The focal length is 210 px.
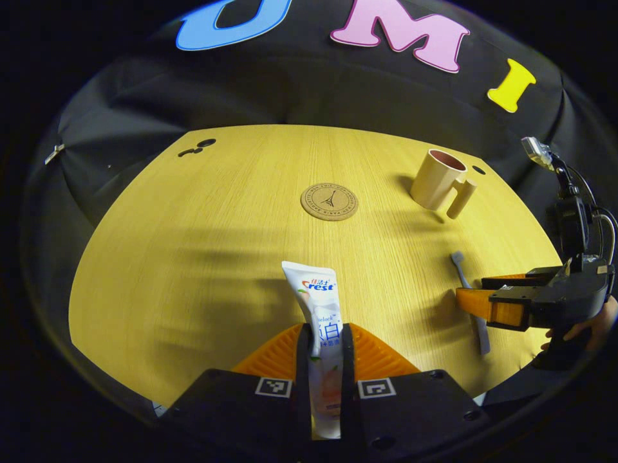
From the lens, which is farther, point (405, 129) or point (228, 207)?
point (405, 129)

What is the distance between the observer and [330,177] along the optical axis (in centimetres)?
37.4

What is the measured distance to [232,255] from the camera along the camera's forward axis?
0.249 metres

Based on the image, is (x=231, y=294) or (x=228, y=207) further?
(x=228, y=207)

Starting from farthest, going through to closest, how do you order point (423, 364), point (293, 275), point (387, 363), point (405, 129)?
point (405, 129), point (423, 364), point (293, 275), point (387, 363)

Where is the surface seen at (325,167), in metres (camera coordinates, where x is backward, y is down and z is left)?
(-0.394, -0.146, -0.031)

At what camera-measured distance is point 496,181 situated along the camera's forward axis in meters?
0.470

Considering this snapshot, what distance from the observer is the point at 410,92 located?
38.9 centimetres

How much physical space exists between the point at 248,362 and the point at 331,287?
0.266 feet

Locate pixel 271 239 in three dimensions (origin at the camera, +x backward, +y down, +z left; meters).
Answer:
(-0.270, 0.012, 0.049)

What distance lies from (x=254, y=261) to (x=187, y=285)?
95 mm

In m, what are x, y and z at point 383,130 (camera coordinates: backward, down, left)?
(-0.536, -0.357, -0.221)

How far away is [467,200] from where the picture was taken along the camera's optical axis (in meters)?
0.259

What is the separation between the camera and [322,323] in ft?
0.398

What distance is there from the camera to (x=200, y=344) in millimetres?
169

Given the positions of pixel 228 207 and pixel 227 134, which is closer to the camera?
pixel 228 207

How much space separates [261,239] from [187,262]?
0.108m

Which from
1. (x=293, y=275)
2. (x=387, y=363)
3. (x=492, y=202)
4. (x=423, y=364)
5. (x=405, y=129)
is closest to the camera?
(x=387, y=363)

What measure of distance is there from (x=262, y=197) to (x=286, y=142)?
0.228 meters

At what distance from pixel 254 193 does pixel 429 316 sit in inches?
13.10

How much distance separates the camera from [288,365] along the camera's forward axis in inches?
3.17

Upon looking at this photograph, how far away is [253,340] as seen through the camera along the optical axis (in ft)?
0.596

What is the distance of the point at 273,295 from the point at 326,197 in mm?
196
